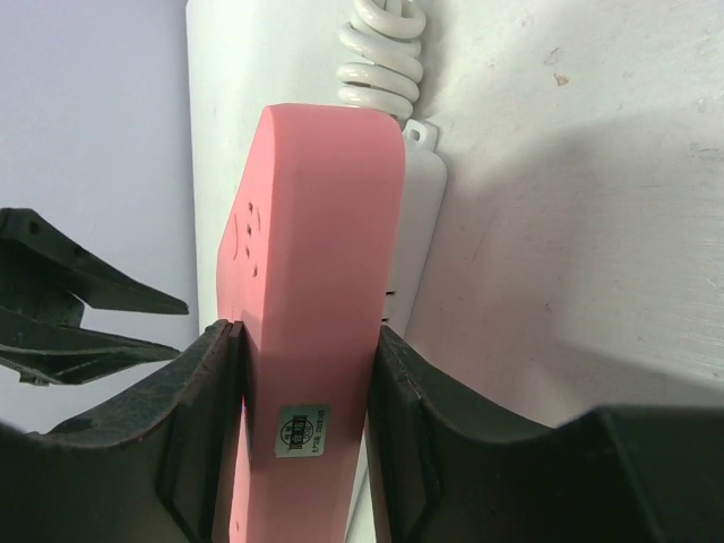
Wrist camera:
The distance from the camera to the spot at pixel (559,330) comes out to fifteen centimetres.
The distance from the camera to the spot at pixel (251,328) comes out to twelve centimetres.
The distance from the camera to the spot at pixel (129,293) comes out to thirty-two centimetres.
The distance from the camera to the spot at pixel (241,91) comes out to forty-five centimetres.
The distance from the camera to the spot at pixel (24,100) comes out to sixty-four centimetres.
The distance from the camera to the spot at pixel (431,506) comes out to seven centimetres.
Looking through the camera, the spot at pixel (313,179) is about ten centimetres away.
